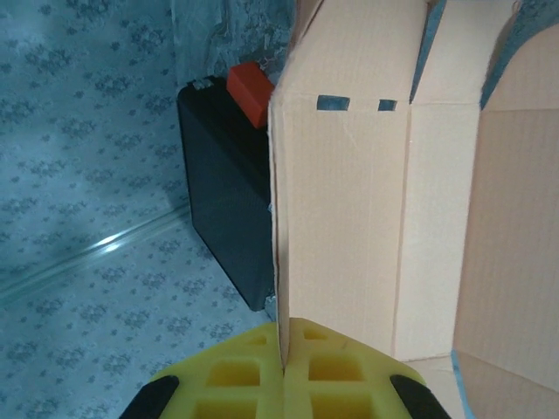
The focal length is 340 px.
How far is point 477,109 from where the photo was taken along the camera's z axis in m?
0.117

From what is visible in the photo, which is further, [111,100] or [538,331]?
[111,100]

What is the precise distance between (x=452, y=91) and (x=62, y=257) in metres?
0.806

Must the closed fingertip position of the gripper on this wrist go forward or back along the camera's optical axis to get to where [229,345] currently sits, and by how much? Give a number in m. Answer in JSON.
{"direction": "back", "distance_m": 0.017}

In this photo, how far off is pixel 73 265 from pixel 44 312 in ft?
0.340

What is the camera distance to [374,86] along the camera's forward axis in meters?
0.101

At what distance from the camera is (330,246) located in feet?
0.365

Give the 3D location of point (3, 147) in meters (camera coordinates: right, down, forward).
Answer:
(-0.389, -0.087, 0.475)

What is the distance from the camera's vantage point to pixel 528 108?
10.8 cm

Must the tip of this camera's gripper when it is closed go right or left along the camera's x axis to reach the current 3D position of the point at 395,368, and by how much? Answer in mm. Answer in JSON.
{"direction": "right", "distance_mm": 21}

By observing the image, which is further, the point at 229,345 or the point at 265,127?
the point at 265,127

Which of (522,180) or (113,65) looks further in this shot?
(113,65)

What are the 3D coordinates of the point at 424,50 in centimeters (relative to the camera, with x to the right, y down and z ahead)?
(4.4, -4.9, 10.3)

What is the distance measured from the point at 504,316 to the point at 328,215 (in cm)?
7.6

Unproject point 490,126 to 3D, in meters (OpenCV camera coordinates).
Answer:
(0.072, -0.029, 0.116)

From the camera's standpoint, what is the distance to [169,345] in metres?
0.678

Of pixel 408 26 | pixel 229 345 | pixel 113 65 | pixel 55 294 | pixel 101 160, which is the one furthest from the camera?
pixel 55 294

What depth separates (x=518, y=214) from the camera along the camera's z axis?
11.3 cm

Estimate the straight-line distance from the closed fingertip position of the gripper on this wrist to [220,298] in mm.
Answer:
684

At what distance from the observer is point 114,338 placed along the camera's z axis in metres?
0.668

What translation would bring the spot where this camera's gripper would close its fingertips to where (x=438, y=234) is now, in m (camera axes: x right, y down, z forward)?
(0.056, -0.027, 0.030)

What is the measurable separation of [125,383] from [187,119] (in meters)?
0.523

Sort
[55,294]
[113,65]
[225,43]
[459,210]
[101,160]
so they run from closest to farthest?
[459,210] → [225,43] → [113,65] → [101,160] → [55,294]

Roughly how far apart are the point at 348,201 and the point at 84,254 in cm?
77.6

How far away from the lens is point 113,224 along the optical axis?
0.743m

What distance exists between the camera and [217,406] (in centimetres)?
5.9

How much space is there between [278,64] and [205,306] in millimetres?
559
